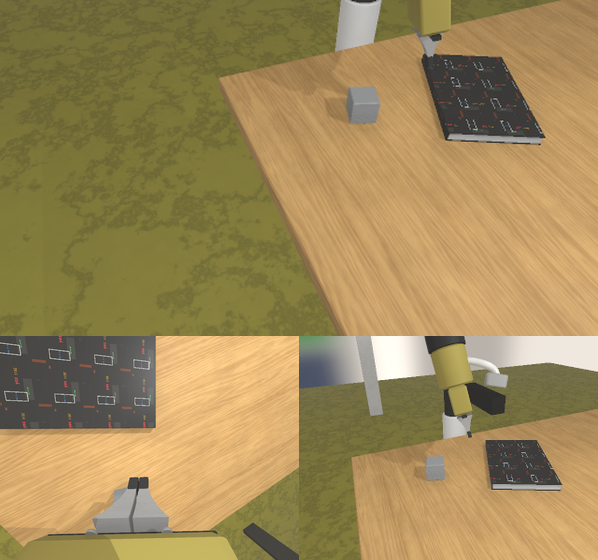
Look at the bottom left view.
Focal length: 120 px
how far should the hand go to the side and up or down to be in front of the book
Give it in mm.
87 millimetres left; 86 millimetres up.
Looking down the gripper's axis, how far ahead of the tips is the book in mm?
98 millimetres.
